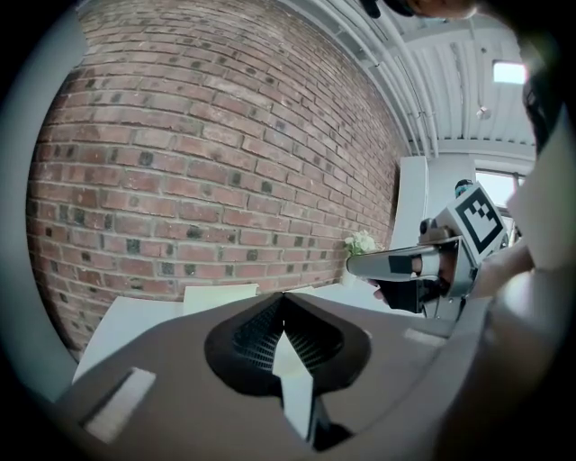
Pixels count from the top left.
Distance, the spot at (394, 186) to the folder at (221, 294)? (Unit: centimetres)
Estimated: 172.6cm.
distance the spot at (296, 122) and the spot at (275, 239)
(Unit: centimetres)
That's roughly 47.5cm.
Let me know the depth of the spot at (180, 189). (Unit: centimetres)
About 30.6cm.
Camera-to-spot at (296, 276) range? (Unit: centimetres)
It's roughly 59.3cm from the lens.
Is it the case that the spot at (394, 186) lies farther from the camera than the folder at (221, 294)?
yes
